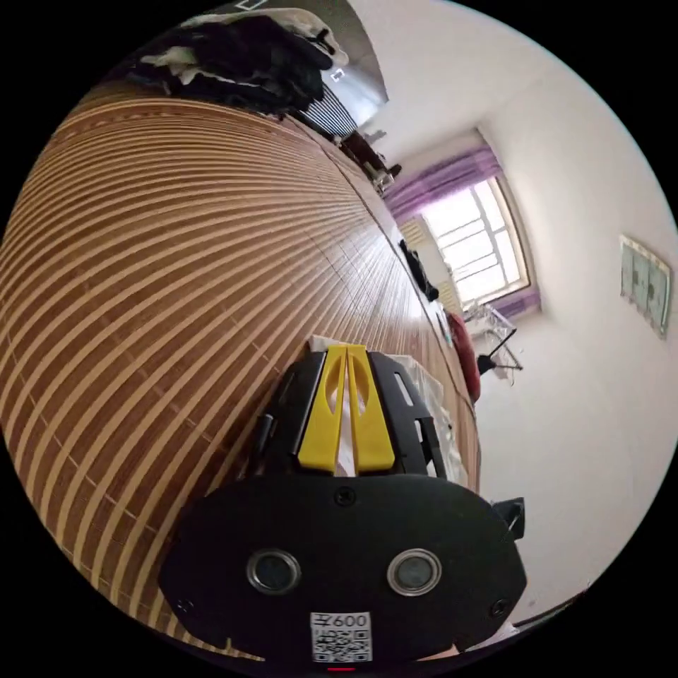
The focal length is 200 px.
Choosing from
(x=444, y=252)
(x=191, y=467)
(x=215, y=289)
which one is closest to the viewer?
(x=191, y=467)

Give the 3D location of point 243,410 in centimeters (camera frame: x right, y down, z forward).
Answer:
(-5.4, 3.6, 9.8)

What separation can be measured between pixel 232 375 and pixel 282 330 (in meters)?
0.052

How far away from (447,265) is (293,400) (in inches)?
171.00

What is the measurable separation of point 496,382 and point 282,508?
4.114 meters

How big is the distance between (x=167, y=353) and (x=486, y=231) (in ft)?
15.123

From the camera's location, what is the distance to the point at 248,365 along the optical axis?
4.32 inches

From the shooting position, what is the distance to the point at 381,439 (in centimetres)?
6.9

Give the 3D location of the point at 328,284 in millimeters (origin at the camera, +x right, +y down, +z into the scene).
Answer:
(-15, -66, 213)

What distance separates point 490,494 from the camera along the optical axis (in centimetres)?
176.0

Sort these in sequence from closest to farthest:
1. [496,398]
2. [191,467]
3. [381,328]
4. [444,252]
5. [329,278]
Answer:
[191,467], [329,278], [381,328], [496,398], [444,252]

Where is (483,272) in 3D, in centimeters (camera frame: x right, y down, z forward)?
(293.3, -150.4, 338.1)

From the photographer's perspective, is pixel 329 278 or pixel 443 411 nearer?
pixel 329 278

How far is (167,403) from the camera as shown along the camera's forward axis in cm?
6.7

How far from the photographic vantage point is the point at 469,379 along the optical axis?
1325 mm

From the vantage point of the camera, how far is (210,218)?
108mm

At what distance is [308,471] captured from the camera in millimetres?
62

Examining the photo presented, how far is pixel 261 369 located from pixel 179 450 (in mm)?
67

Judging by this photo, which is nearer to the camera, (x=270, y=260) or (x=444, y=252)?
(x=270, y=260)

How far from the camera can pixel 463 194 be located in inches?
103.91

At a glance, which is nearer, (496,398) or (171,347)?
(171,347)

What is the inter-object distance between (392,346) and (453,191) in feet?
12.816

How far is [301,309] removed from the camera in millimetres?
165
